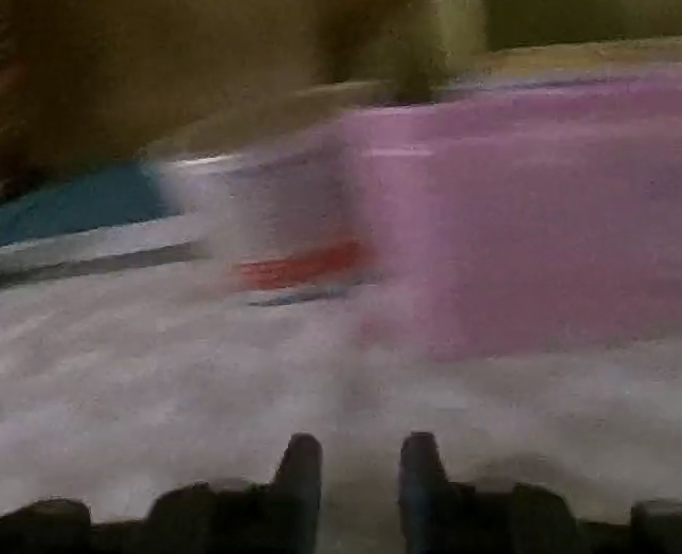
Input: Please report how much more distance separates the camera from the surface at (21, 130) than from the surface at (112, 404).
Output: 12.4 in
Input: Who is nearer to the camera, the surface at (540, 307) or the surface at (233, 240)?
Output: The surface at (540, 307)
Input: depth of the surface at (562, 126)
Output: 6.7 in
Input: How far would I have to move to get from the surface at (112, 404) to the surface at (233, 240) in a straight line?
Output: 2.5 in
